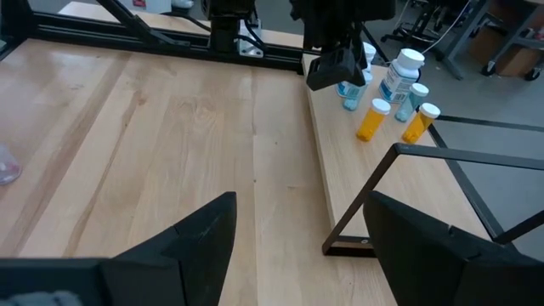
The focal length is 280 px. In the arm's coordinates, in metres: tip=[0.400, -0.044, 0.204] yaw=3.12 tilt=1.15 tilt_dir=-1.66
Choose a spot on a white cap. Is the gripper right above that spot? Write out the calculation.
White cap: at (380, 105)
Spot straight below the gripper: below the image
Gap right in the image: about 0.150 m
Gap up in the image: about 0.242 m
Image right, in the arm's axes = (cos(yaw), sin(yaw)) = (cos(3.12), sin(3.12)) = (-1.000, 0.022)
Image up, in the arm's axes = (-sin(yaw), cos(yaw)) = (-0.022, -1.000)
Move = gap right * image right + gap up * image up = 0.150 * (-1.000, 0.022) + 0.242 * (-0.022, -1.000) = (-0.155, -0.239) m
New position = tip + move = (0.400, -0.044) + (-0.155, -0.239) = (0.245, -0.283) m
Length of the move = sqrt((-0.155)^2 + (-0.239)^2) = 0.285 m
Lined up (within 0.02 m)? 0.285 >= 0.02, so no
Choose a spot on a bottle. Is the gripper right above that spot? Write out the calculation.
Bottle: at (418, 93)
Spot straight below the gripper: below the image
Gap right in the image: about 0.229 m
Gap up in the image: about 0.297 m
Image right, in the arm's axes = (cos(yaw), sin(yaw)) = (cos(3.12), sin(3.12)) = (-1.000, 0.022)
Image up, in the arm's axes = (-sin(yaw), cos(yaw)) = (-0.022, -1.000)
Move = gap right * image right + gap up * image up = 0.229 * (-1.000, 0.022) + 0.297 * (-0.022, -1.000) = (-0.236, -0.292) m
New position = tip + move = (0.400, -0.044) + (-0.236, -0.292) = (0.164, -0.336) m
Length of the move = sqrt((-0.236)^2 + (-0.292)^2) = 0.375 m
Lined up (within 0.02 m)? 0.375 >= 0.02, so no
